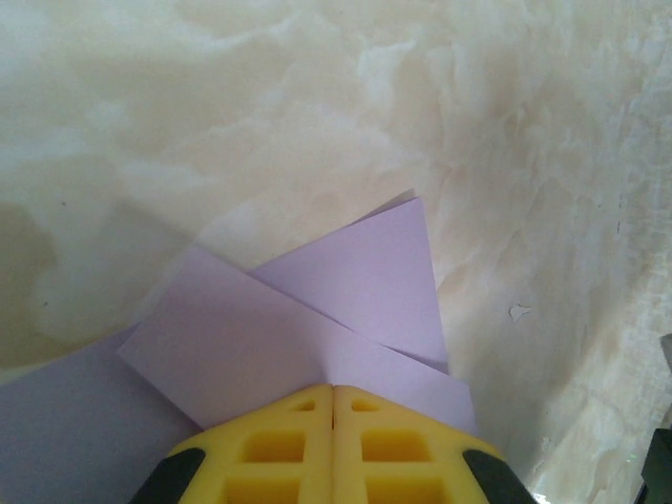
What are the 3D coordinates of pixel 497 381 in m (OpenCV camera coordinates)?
(0.060, 0.045, 0.148)

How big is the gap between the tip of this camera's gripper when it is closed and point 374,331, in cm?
2.1

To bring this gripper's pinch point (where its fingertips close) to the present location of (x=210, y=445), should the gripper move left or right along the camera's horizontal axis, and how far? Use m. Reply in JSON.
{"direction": "left", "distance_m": 0.020}

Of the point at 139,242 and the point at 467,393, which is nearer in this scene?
the point at 139,242

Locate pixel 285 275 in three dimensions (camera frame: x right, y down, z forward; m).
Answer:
(-0.009, 0.004, 0.085)

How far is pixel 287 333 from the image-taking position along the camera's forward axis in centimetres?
8.7

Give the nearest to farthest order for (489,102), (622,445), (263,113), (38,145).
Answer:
1. (38,145)
2. (263,113)
3. (489,102)
4. (622,445)

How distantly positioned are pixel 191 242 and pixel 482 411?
0.391 ft

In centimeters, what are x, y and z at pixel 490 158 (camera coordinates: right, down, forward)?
(5.2, -3.1, 13.2)

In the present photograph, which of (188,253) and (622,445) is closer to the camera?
(188,253)

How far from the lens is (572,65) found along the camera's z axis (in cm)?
16.5

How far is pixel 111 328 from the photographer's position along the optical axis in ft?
0.213

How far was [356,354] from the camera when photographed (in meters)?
0.100

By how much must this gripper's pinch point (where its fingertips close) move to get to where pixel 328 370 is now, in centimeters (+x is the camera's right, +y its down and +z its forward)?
(-0.1, -0.8, 0.1)

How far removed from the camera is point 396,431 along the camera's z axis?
0.072m

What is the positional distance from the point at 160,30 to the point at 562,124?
0.156m

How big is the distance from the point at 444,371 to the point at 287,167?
80 millimetres

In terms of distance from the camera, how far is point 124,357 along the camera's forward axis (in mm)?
67

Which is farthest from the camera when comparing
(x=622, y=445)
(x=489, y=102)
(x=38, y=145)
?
(x=622, y=445)

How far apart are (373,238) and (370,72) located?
39 millimetres

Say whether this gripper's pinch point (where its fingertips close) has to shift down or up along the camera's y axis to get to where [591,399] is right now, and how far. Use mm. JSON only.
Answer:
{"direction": "down", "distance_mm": 42}

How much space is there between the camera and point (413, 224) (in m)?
0.110

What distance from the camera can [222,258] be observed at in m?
0.076

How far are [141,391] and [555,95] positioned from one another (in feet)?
0.562

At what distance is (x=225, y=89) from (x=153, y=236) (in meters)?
0.029

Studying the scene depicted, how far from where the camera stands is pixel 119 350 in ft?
0.217

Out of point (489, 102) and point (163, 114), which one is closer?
point (163, 114)
